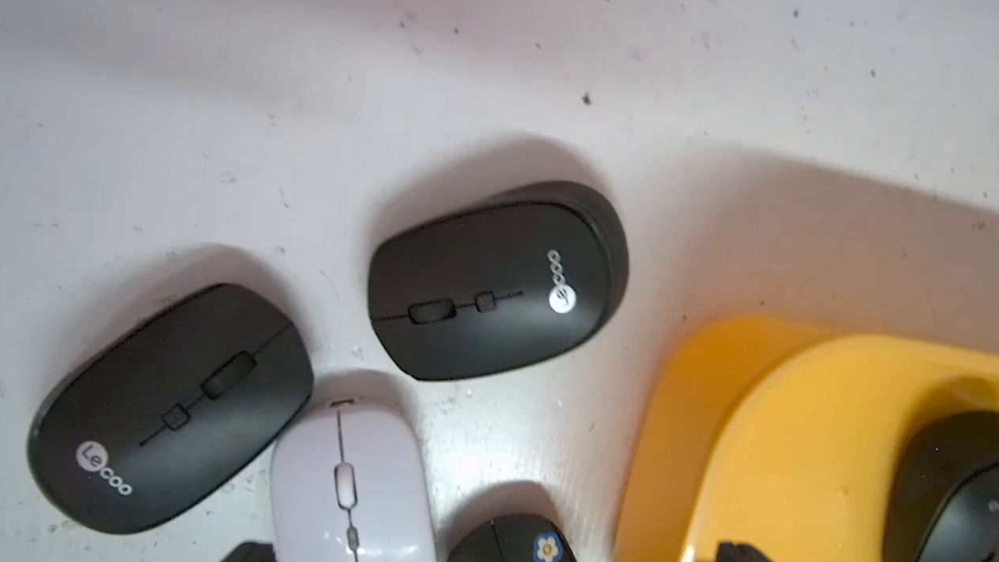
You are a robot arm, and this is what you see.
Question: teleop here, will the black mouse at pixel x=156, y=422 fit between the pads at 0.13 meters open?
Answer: yes

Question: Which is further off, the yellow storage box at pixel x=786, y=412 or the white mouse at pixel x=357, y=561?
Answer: That would be the yellow storage box.

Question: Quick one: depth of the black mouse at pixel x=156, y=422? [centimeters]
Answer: The black mouse at pixel x=156, y=422 sits about 17.2 centimeters away.

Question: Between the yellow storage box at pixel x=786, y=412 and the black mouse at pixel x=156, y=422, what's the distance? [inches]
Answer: I'd say 9.9 inches.

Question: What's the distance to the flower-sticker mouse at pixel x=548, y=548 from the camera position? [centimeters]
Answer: Maybe 21.8 centimeters.

